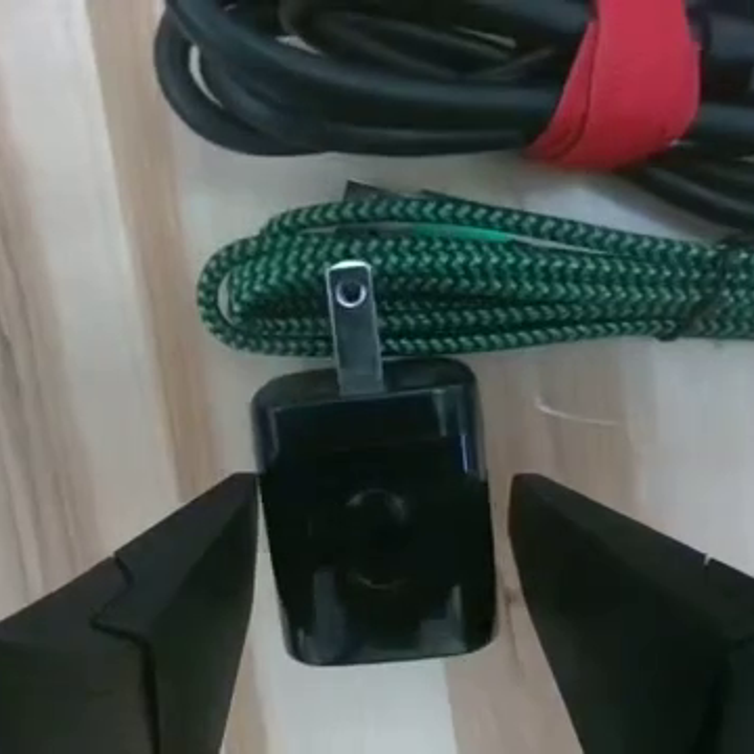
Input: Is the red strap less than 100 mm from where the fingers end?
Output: yes
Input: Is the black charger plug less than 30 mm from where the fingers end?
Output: yes
